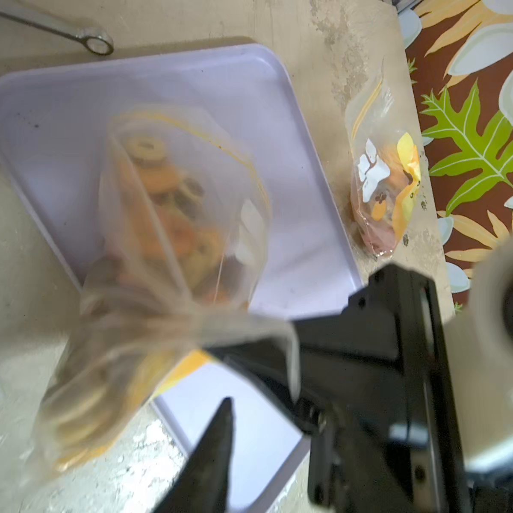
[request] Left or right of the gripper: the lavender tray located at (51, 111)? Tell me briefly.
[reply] Left, that's it.
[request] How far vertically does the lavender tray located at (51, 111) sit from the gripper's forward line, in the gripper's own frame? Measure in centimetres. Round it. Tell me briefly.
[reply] Estimate: 8 cm up.
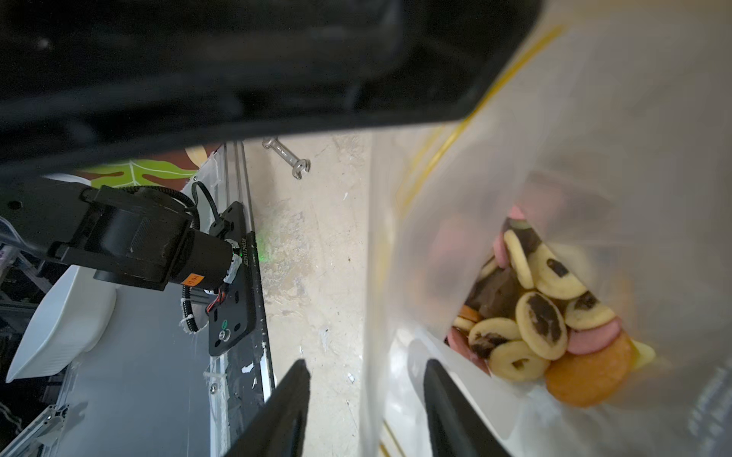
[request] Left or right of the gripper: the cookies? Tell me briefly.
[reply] Right, that's it.
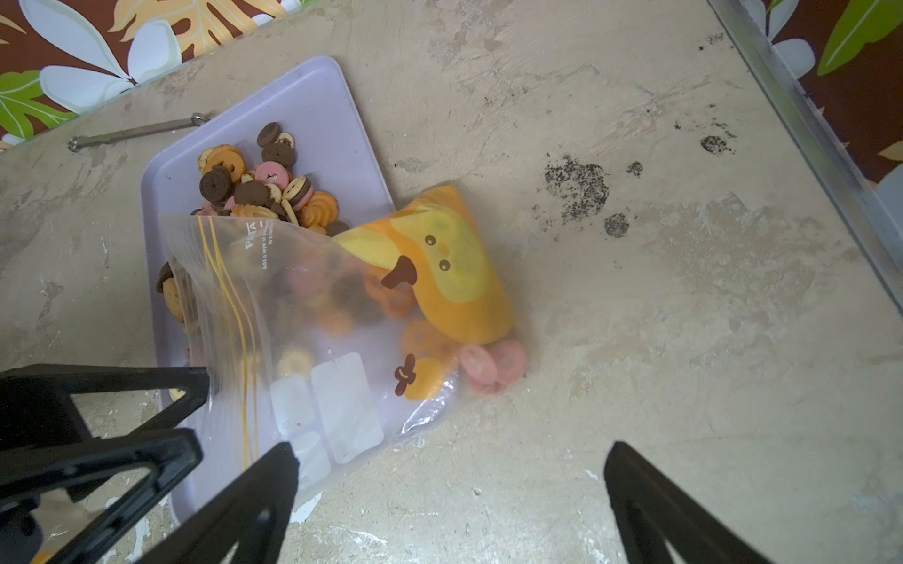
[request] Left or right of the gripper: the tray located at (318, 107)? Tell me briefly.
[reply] Left, that's it.
